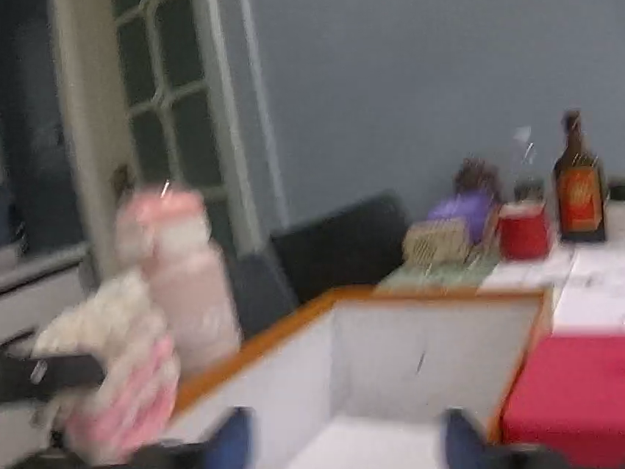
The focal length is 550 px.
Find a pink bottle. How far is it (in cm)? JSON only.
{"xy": [163, 229], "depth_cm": 35.7}
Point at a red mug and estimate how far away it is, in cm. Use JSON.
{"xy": [523, 223], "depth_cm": 89.0}
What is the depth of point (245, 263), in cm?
74.4
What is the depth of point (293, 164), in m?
1.391
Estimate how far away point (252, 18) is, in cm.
130.9
